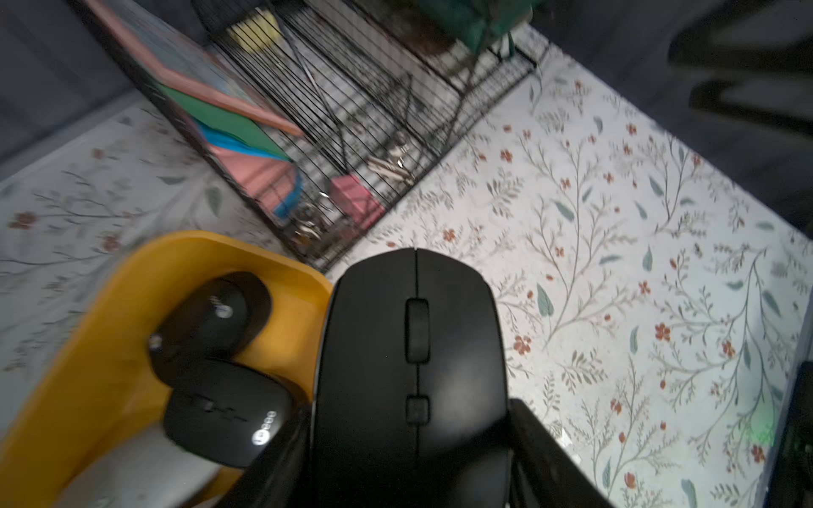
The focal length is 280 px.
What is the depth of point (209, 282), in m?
0.229
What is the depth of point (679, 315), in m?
0.314
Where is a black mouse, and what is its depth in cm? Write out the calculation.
Position in the image: (218, 320)
Opposite edges: (184, 300), (233, 355)
Apparent size = sqrt((233 - 184)**2 + (355 - 300)**2) = 74 px
Actual size ~ 5.6 cm
Distance from the camera = focal length * actual size / apparent size = 280 * 5.6 / 74 = 21.2 cm
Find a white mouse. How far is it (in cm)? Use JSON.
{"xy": [145, 475], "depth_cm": 18.0}
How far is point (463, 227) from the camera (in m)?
0.310
